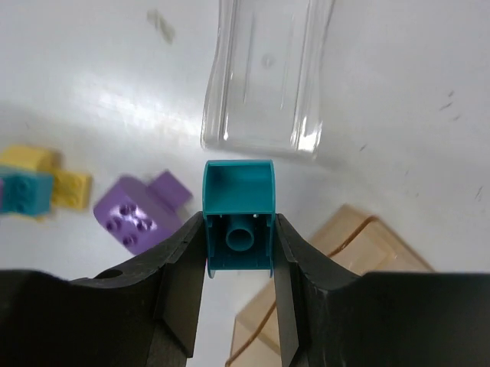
which direction does the purple brick seen at (132, 213) need to be dragged to reach the teal lego seen at (239, 187), right or left?

right

Is the purple brick seen at (132, 213) farther from the camera or closer to it than the teal lego seen at (239, 187)?

farther

